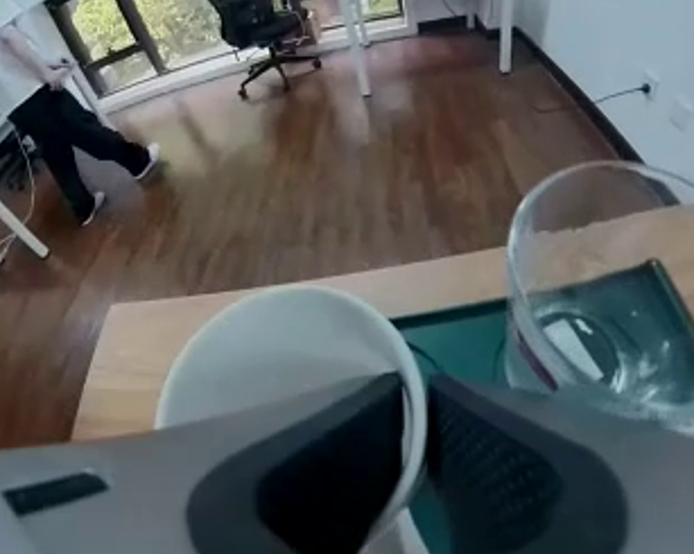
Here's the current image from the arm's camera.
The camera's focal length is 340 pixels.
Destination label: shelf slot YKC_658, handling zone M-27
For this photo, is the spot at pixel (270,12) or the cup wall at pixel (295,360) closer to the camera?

the cup wall at pixel (295,360)

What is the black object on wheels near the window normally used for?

Sitting on at a desk

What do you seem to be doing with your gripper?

Gripping a pale cup by its rim

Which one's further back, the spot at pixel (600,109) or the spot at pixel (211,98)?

the spot at pixel (211,98)

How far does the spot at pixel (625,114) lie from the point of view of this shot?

roughly 3.4 feet

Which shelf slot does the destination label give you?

The label gives shelf slot YKC_658.

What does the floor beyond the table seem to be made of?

The floor seems to be made of brown wood planks.

